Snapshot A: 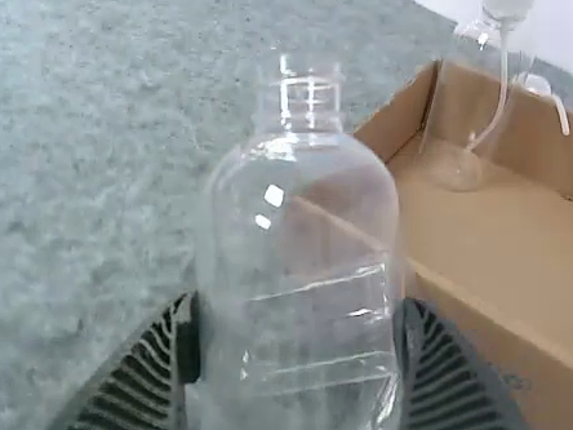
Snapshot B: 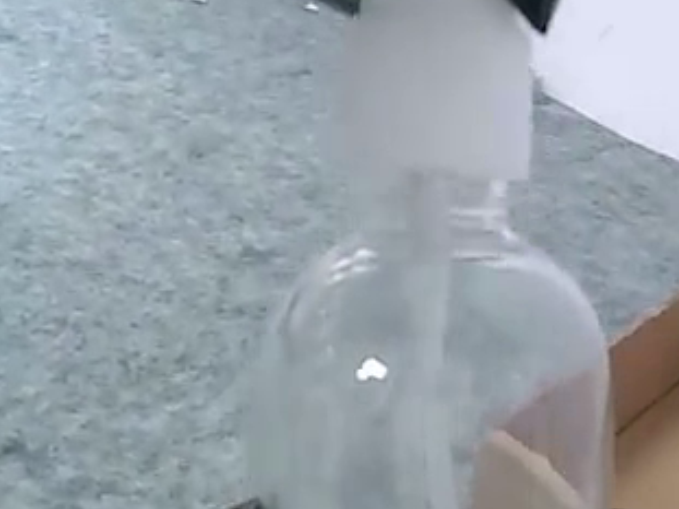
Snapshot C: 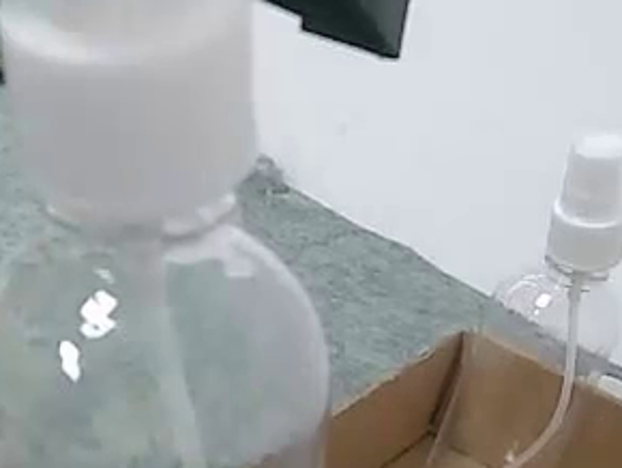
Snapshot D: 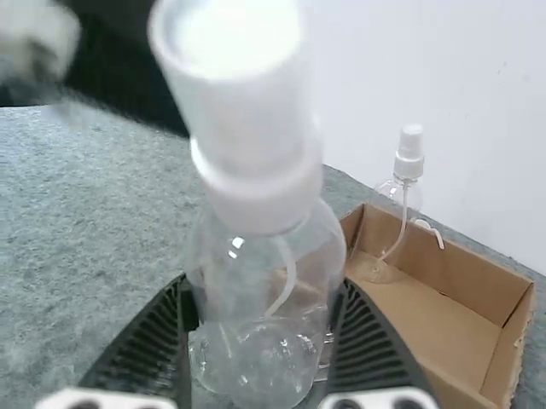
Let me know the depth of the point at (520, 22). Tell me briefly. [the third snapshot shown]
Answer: Somewhere near 55.7 centimeters.
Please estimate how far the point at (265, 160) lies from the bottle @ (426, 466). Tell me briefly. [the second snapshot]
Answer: Approximately 37.9 centimeters.
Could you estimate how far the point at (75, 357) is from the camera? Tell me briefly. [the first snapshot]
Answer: 26.5 centimeters.
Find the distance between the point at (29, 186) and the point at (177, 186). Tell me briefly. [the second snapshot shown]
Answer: Close to 6.0 centimeters.
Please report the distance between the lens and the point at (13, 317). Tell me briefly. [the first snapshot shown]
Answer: Approximately 27.7 centimeters.
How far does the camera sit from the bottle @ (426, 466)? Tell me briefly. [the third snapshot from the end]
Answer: I'd say 11.1 centimeters.
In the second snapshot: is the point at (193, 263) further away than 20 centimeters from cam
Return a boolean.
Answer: True
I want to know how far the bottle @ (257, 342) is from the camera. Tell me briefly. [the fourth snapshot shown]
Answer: Close to 11.9 centimeters.
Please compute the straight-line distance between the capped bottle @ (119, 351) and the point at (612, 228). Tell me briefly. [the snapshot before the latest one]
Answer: Straight line: 27.6 centimeters.
